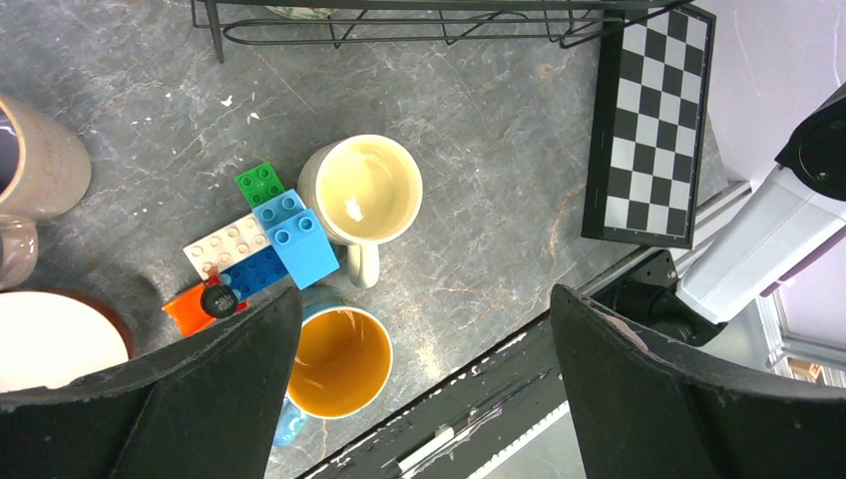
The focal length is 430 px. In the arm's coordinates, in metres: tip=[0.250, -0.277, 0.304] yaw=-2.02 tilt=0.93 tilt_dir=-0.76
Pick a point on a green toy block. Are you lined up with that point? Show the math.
Green toy block: pixel (259, 185)
Spot straight below the gripper: (336, 265)
Offset right in the picture ≈ -0.047 m
Offset up in the picture ≈ 0.064 m
Picture right, in the arm's axes = (cos(yaw), sin(yaw)) = (cos(-2.02), sin(-2.02)) = (-0.434, -0.901)
Picture up, in the arm's axes = (-sin(yaw), cos(yaw)) = (0.901, -0.434)
Move = offset right × picture right + offset up × picture up = -0.047 × (-0.434, -0.901) + 0.064 × (0.901, -0.434) = (0.078, 0.015) m
Target = tip + move = (0.250, -0.277) + (0.078, 0.015) = (0.328, -0.262) m
Distance to move = √(0.078² + 0.015²) = 0.079 m
Lined up (within 0.02 m)? 0.079 ≥ 0.02, so no
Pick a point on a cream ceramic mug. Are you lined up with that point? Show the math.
Cream ceramic mug: pixel (359, 185)
Spot straight below the gripper: (336, 265)
Offset right in the picture ≈ 0.047 m
Offset up in the picture ≈ 0.070 m
Picture right, in the arm's axes = (cos(yaw), sin(yaw)) = (cos(-2.02), sin(-2.02)) = (-0.434, -0.901)
Picture up, in the arm's axes = (-sin(yaw), cos(yaw)) = (0.901, -0.434)
Move = offset right × picture right + offset up × picture up = 0.047 × (-0.434, -0.901) + 0.070 × (0.901, -0.434) = (0.043, -0.073) m
Target = tip + move = (0.250, -0.277) + (0.043, -0.073) = (0.293, -0.350) m
Distance to move = √(0.043² + (-0.073)²) = 0.085 m
Lined up (within 0.02 m)? 0.085 ≥ 0.02, so no
